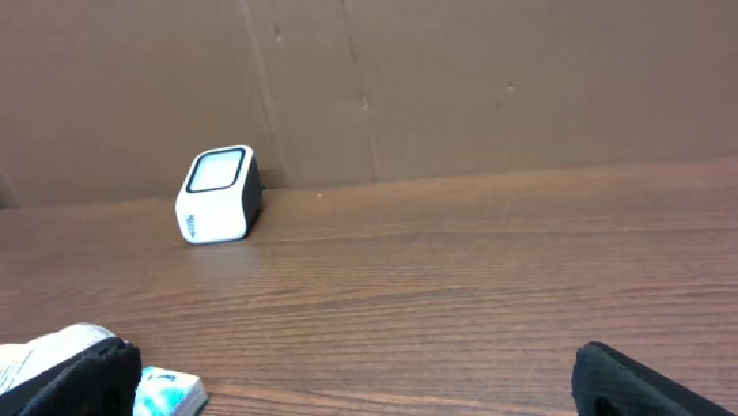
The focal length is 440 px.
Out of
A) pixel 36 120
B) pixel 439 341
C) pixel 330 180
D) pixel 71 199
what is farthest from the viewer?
pixel 71 199

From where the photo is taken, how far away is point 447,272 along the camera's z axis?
42.8cm

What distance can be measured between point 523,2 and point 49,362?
583mm

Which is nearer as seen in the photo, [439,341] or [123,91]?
[439,341]

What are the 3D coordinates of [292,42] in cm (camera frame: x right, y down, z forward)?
(-10.4, -22.5, 59.4)

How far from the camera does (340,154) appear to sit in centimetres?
65.5

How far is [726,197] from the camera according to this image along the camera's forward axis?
0.459 metres

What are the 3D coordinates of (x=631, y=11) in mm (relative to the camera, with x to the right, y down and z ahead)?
(297, -222, 493)

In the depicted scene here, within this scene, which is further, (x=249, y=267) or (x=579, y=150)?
(x=579, y=150)

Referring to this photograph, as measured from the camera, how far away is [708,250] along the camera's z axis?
1.278ft

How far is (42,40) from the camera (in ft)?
2.266

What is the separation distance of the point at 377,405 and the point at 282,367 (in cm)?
8.9

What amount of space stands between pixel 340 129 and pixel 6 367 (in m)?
0.452

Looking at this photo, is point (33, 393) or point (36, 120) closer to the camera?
point (33, 393)

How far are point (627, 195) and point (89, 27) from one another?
78.2 centimetres

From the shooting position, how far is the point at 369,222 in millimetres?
549

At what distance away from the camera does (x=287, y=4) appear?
57.2 cm

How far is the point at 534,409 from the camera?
0.283 m

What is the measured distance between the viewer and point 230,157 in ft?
1.975

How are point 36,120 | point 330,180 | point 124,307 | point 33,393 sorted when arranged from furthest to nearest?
1. point 36,120
2. point 330,180
3. point 124,307
4. point 33,393

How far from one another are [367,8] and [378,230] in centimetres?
28.1

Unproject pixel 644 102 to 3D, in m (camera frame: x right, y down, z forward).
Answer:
(0.336, -0.128, 0.534)

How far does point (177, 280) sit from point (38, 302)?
17.2 centimetres
